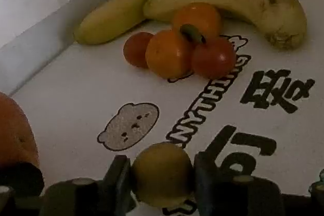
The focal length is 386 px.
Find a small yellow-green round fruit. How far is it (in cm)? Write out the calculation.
Pixel: (161, 174)
Endpoints: (159, 143), (166, 207)
Apparent size = √((166 - 159)² + (207 - 143)²) = 64 px
Real size ≈ 2.2 cm
Distance from the camera = focal length · real size / apparent size = 386 · 2.2 / 64 = 13.3 cm
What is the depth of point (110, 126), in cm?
22.8
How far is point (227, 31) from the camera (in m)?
0.267
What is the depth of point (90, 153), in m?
0.214
